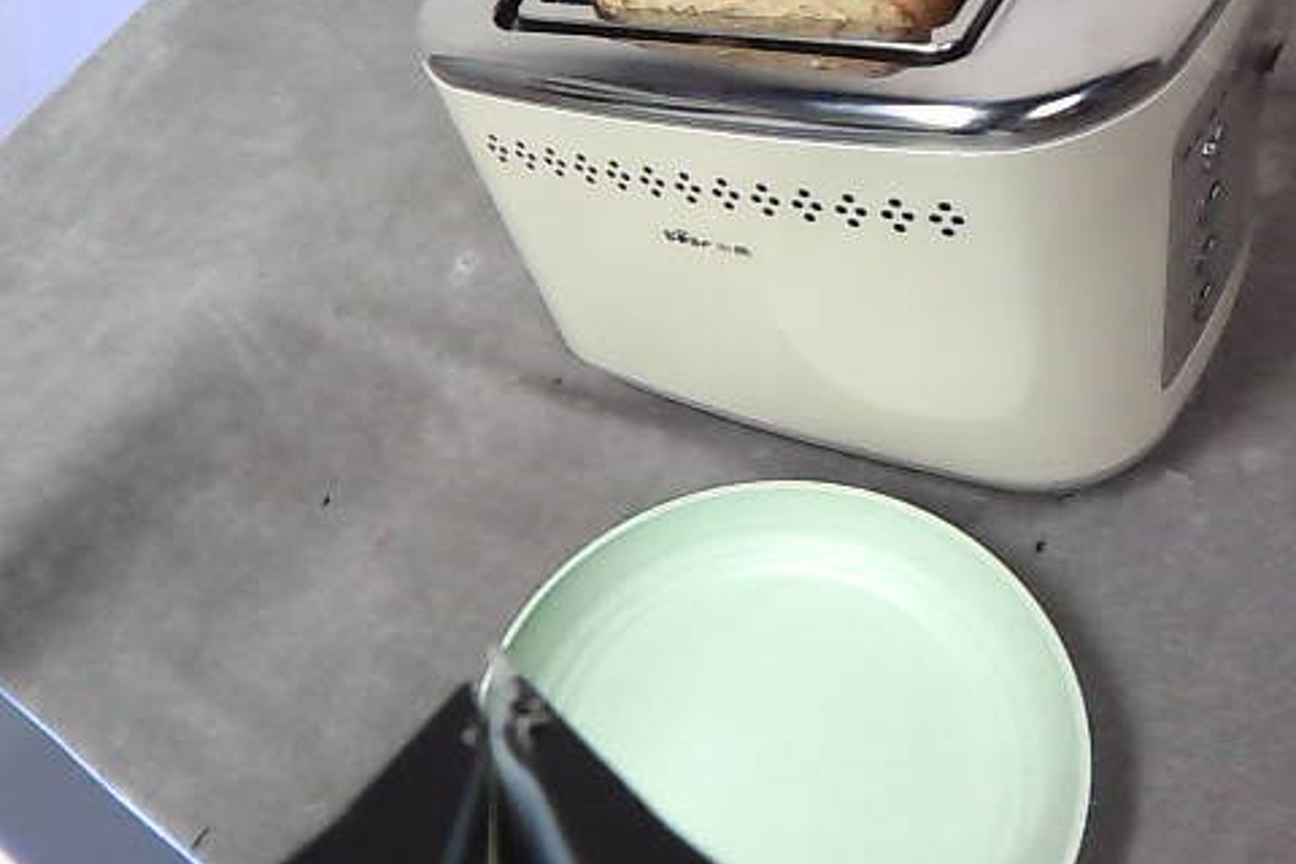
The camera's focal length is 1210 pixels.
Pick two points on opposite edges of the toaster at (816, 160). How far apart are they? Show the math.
True size ~ 24.5 cm
Opposite edges: (473, 160), (1251, 160)
Apparent size = 1251 - 473 = 778 px
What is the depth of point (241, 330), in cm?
65.6
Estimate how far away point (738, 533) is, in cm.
46.5
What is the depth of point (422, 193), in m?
0.67
